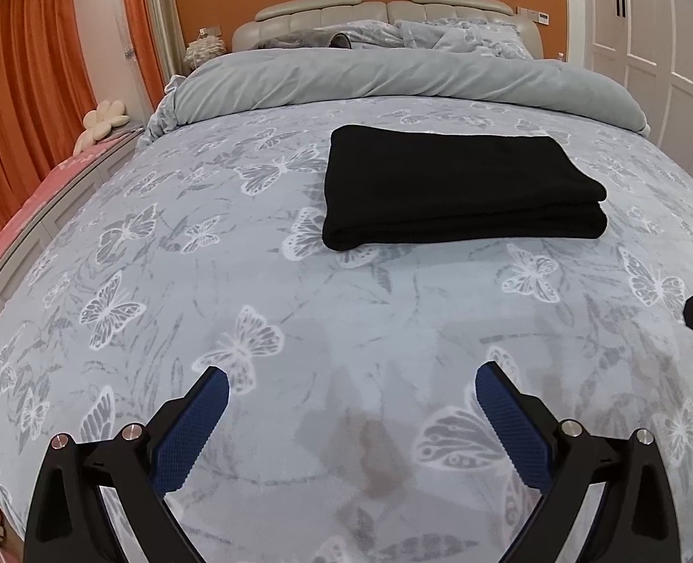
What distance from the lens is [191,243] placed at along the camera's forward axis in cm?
33.5

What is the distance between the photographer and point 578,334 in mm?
190

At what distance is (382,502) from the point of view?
0.139 metres

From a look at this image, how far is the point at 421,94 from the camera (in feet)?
2.389

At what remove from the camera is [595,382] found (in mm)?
159

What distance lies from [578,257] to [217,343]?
1.156ft

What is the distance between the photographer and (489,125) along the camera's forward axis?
20.76 inches

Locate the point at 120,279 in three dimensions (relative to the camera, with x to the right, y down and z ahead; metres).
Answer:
(-0.284, -0.001, 0.307)

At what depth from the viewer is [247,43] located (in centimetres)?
130.7

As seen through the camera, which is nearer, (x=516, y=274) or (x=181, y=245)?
(x=516, y=274)

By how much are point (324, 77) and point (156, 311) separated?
807 mm

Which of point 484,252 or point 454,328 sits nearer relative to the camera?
point 454,328

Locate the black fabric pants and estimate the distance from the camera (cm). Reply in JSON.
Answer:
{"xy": [455, 188], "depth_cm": 26.3}

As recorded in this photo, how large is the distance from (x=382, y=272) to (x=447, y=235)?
0.072 meters

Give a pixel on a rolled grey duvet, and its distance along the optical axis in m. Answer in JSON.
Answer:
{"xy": [376, 79], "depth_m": 0.729}

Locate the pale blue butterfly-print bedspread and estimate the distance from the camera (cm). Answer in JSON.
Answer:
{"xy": [253, 302], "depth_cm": 25.7}

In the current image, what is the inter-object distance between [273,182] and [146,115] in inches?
72.86

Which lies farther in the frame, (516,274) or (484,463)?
(516,274)

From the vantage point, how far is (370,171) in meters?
0.302

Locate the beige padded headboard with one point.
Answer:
(376,13)

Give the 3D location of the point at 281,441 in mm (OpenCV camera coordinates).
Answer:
(-41, 101, 171)
